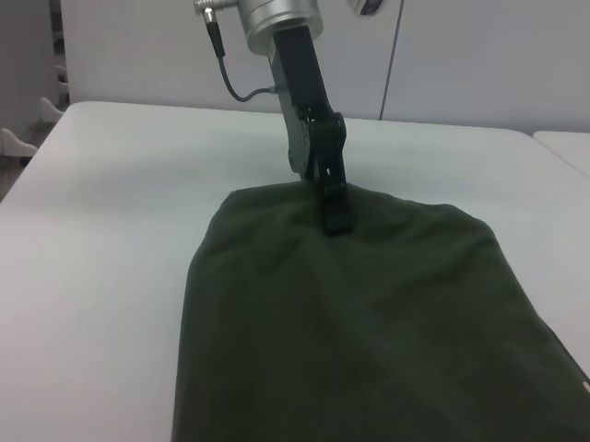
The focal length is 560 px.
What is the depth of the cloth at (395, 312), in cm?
37.5
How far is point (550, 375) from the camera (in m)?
0.332
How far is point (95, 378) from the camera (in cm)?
30.6
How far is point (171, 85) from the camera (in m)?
0.739
